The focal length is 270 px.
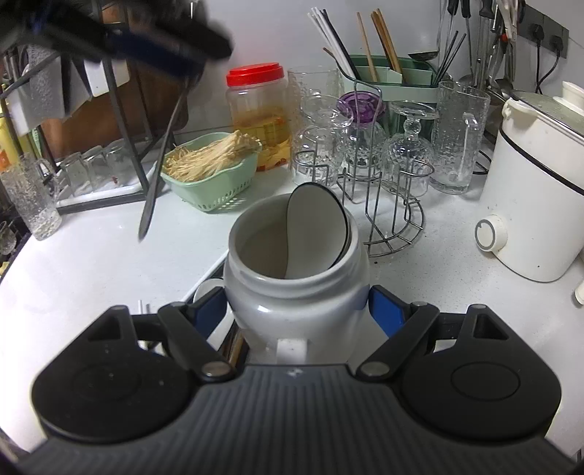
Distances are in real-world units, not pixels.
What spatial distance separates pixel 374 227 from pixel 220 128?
0.36 meters

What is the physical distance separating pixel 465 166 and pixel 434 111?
0.08 metres

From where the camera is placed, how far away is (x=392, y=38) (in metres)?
0.37

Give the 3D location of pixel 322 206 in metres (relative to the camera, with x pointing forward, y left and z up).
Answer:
(0.128, -0.013, 0.009)

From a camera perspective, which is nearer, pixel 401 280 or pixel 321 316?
pixel 321 316

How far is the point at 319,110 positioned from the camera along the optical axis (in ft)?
0.92

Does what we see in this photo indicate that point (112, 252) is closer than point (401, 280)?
No

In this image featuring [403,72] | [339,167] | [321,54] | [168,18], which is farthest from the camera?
[321,54]

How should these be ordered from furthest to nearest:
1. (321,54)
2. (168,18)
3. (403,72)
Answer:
(321,54) → (403,72) → (168,18)

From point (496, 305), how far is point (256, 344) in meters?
0.24

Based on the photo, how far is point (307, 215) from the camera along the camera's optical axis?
0.14 meters

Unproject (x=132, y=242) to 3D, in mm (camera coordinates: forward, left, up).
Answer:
(320, 223, -24)

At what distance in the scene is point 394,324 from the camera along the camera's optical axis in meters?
0.10

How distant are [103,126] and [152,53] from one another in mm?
384

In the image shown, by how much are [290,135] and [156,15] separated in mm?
361

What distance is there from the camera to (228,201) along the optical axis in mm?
372

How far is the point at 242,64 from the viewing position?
41.0 centimetres

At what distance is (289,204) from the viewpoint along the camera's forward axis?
14.1cm

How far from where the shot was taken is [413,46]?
1.240ft

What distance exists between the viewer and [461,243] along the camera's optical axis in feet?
0.92

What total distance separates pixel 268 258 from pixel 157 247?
0.753 feet

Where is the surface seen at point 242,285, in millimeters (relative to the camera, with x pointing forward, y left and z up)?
(111, 23, -26)
